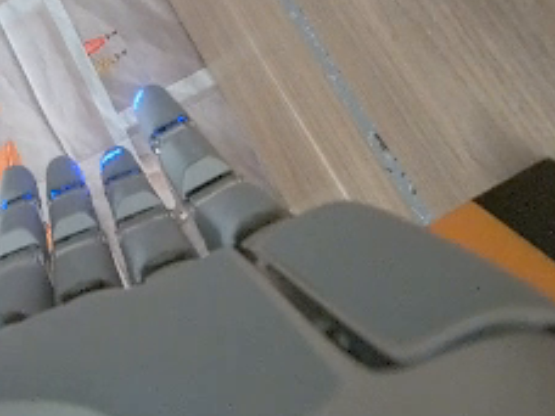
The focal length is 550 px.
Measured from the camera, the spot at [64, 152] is 56.8 centimeters away.
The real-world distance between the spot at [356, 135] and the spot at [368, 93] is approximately 4.5 centimeters.
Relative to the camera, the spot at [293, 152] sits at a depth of 51.6 centimeters.
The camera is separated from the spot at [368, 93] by 35.0 centimeters.
